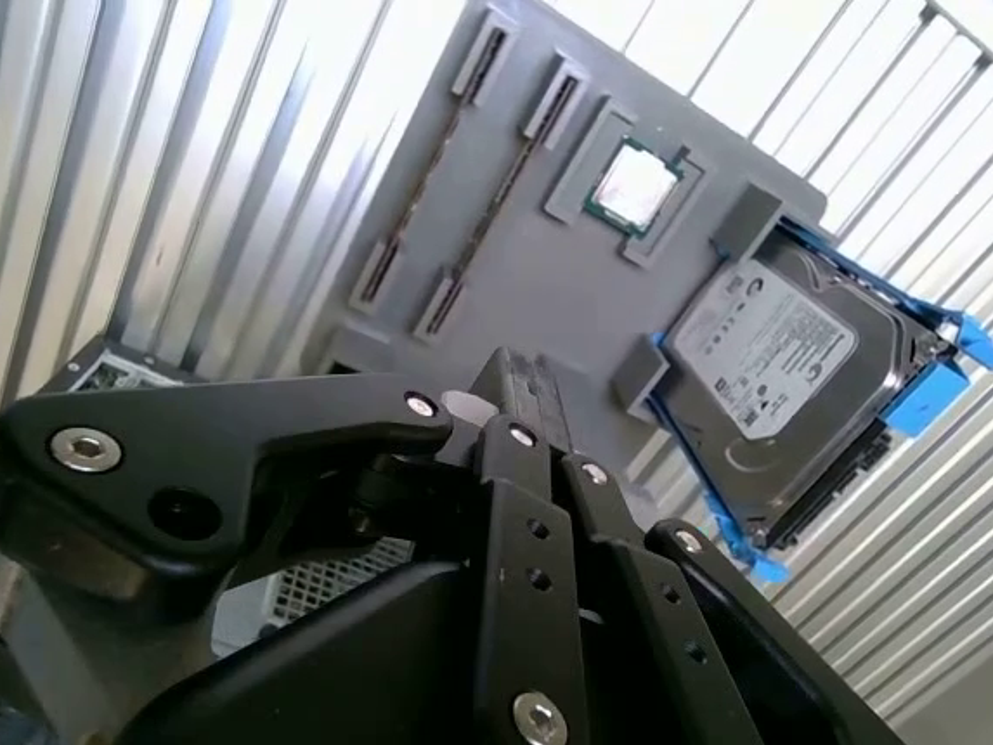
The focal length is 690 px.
For a two-finger grasp, how wide is the square silver processor chip located at (635,186)? Answer in cm. No need to be exact. Leave out the unit. 3
